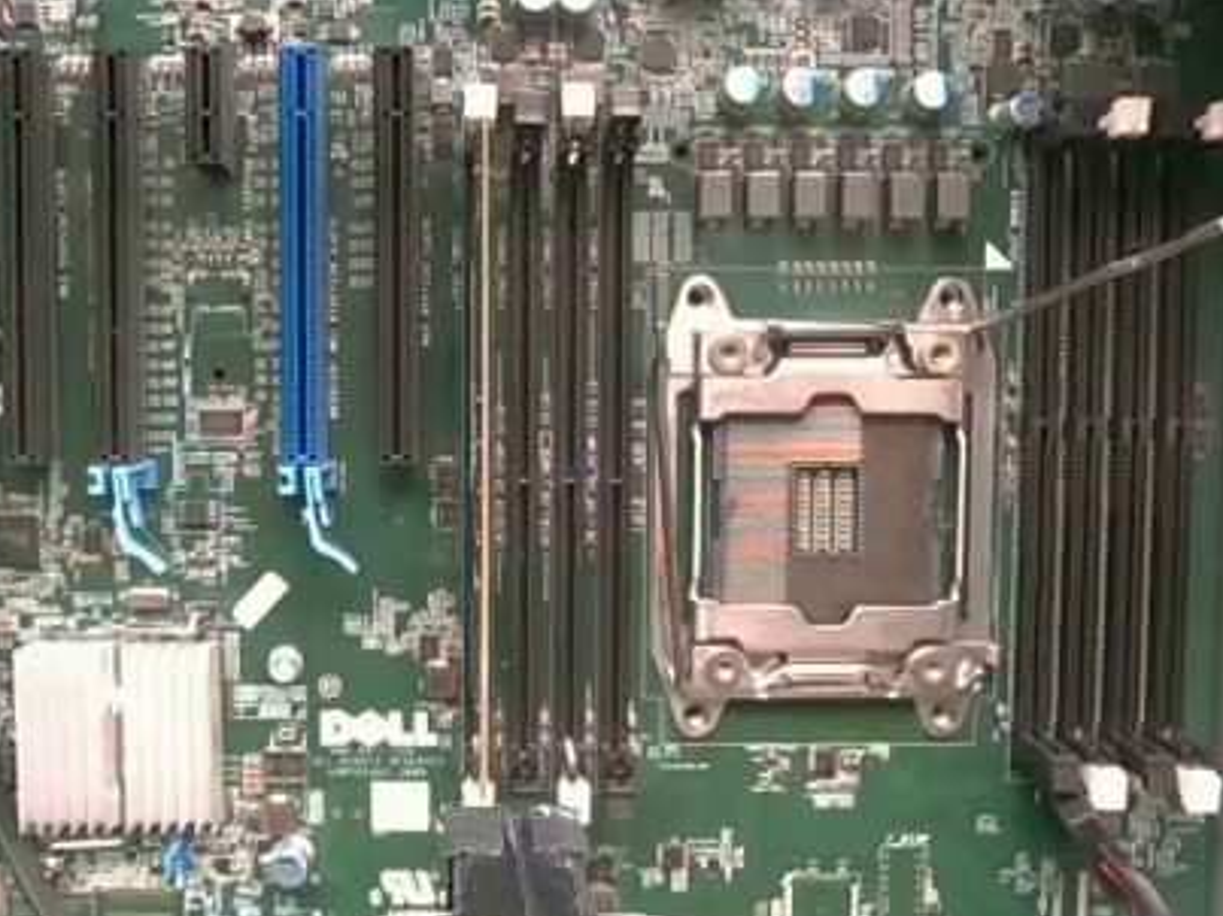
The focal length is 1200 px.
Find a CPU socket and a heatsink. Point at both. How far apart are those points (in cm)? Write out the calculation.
CPU socket: at (826, 453), depth ≈ 26.5 cm
Heatsink: at (119, 717), depth ≈ 26.2 cm
Difference in the image plane ≈ 16.6 cm
Depth difference = 26.5 - 26.2 = 0.3 cm
Total distance = √(difference in the image plane² + depth difference²) = √(16.6² + 0.3²) = 16.6 cm
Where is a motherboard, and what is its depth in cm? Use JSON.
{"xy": [502, 414], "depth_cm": 26.6}
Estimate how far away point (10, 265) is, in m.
0.259
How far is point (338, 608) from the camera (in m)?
0.270
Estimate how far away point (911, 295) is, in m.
0.266
